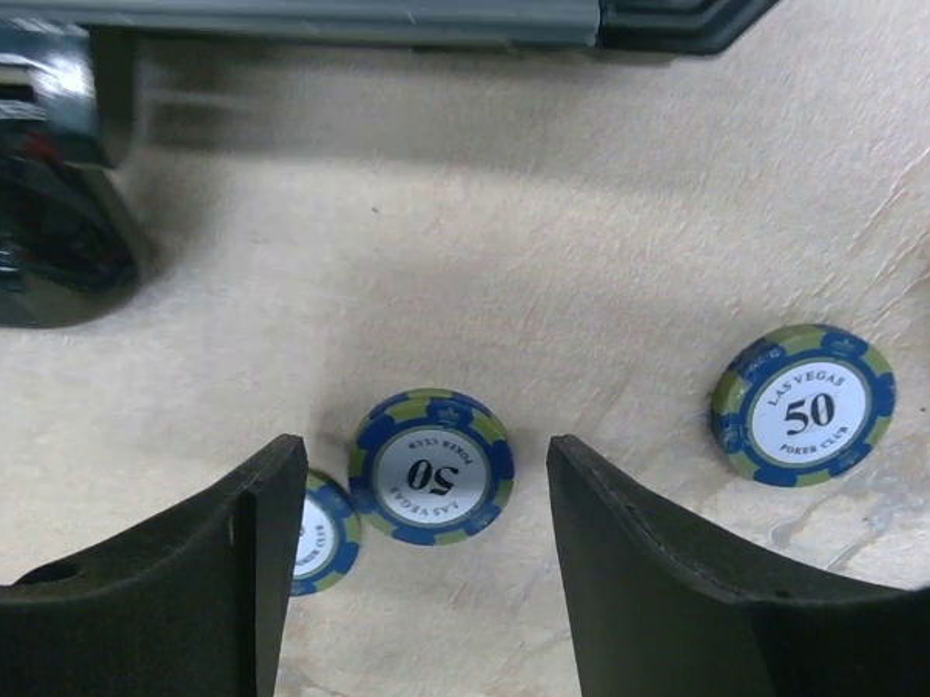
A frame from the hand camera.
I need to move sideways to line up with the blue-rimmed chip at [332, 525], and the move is 0.9 in to the left.
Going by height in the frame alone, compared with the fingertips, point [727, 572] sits lower.
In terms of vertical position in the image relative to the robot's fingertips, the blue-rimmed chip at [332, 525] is further down.
